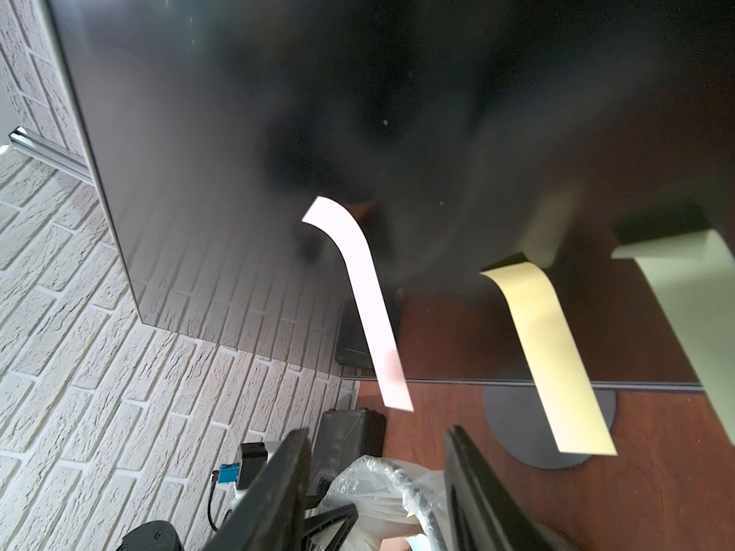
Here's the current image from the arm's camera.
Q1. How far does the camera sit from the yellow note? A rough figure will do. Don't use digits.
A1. Twelve centimetres

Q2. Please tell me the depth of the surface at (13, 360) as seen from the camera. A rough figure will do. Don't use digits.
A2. Sixty-two centimetres

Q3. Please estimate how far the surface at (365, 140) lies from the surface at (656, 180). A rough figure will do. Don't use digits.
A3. Seven centimetres

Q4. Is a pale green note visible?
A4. Yes

